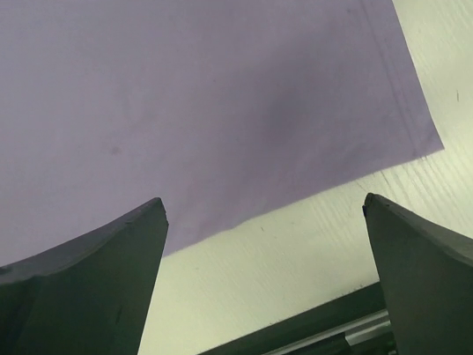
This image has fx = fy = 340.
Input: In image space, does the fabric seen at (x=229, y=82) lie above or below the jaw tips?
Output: Above.
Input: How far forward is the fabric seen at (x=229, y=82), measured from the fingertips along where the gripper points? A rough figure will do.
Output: About 15 cm.
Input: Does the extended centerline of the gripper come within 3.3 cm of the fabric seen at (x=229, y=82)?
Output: No.
